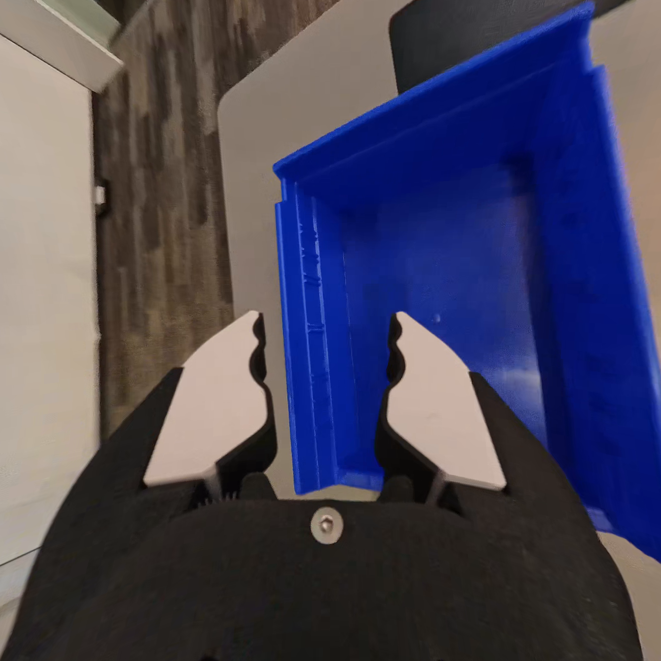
(1) Which lies at the greater depth: the pale tabletop at pixel 250,150 or the surface at 650,61?
Solution: pale tabletop at pixel 250,150
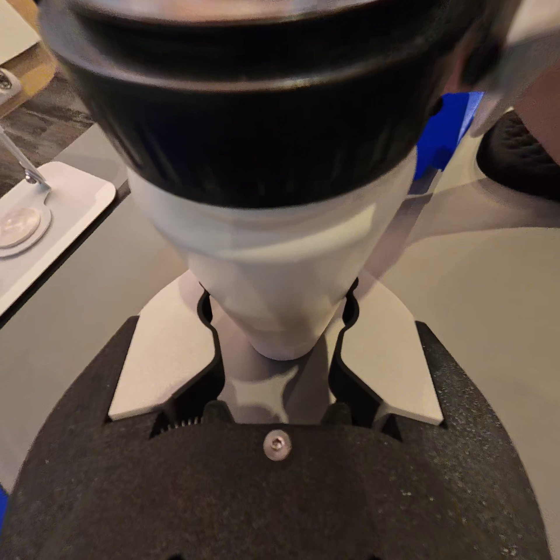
(2) Which lies at the greater depth: the bottle at pixel 272,288 or the lid at pixel 242,127?
Solution: bottle
